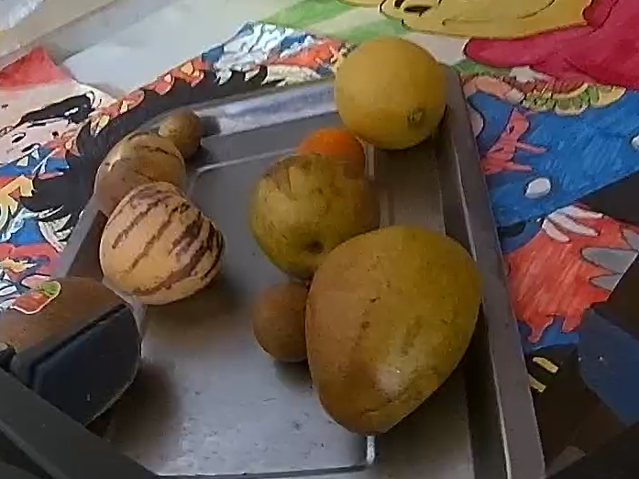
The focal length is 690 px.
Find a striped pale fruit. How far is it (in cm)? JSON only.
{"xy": [158, 245], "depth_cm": 26.3}
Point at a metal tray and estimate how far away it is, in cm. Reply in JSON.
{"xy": [219, 418], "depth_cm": 22.8}
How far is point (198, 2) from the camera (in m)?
0.620
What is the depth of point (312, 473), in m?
0.201
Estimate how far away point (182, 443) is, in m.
0.221
